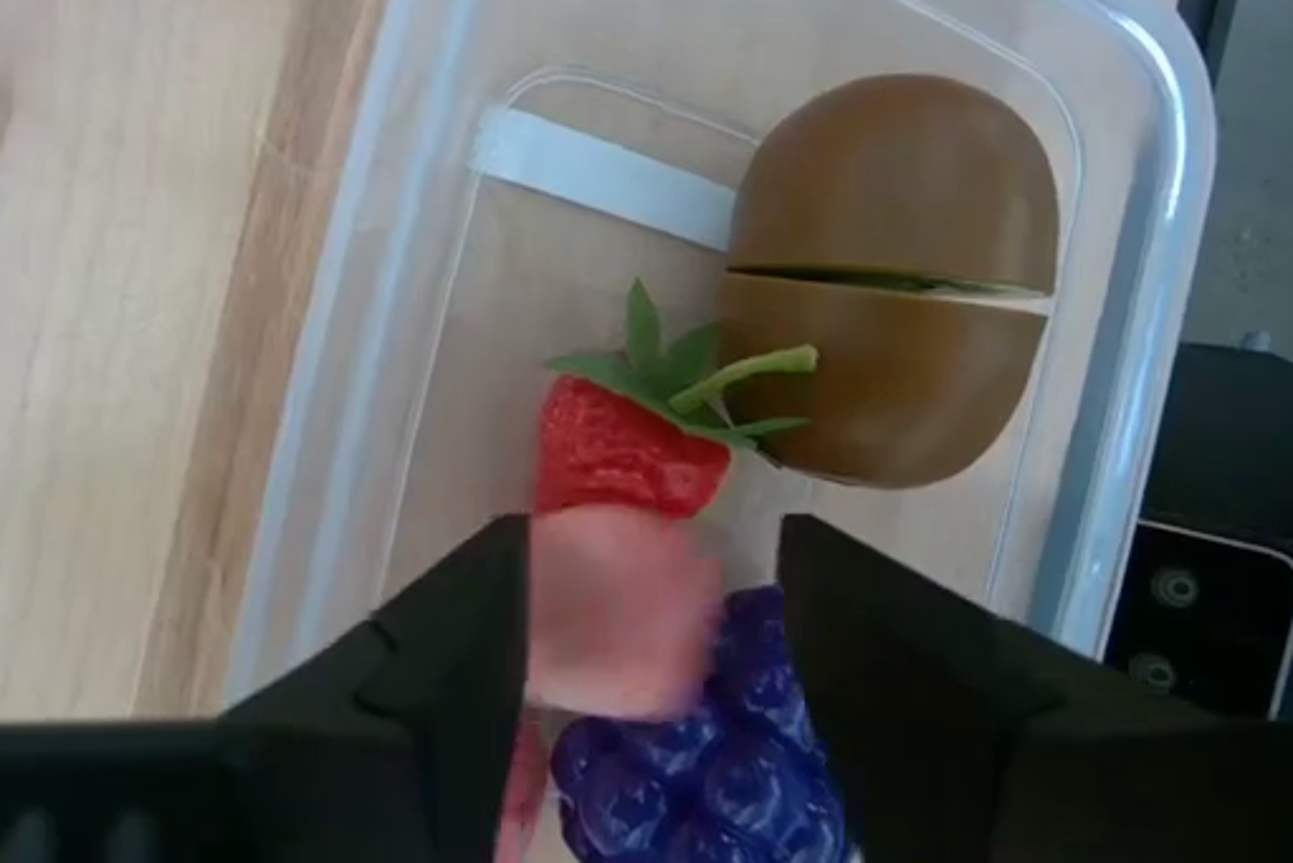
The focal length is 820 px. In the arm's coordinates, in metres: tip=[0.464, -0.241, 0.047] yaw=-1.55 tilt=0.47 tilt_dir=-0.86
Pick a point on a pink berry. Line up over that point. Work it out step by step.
Pink berry: at (618, 616)
Spot straight below the gripper: (630, 541)
Gap right in the image ≈ -0.003 m
Gap up in the image ≈ -0.010 m
Image right, in the arm's axes = (cos(yaw), sin(yaw)) = (cos(-1.55), sin(-1.55)) = (0.021, -1.000)
Image up, in the arm's axes = (-sin(yaw), cos(yaw)) = (1.000, 0.021)
Move = gap right × image right + gap up × image up = -0.003 × (0.021, -1.000) + (-0.010) × (1.000, 0.021) = (-0.010, 0.003) m
Target = tip + move = (0.464, -0.241) + (-0.010, 0.003) = (0.454, -0.238) m
Distance to move = √((-0.010)² + 0.003²) = 0.010 m
Lined up before moving (within 0.02 m)? 0.010 < 0.02, so yes
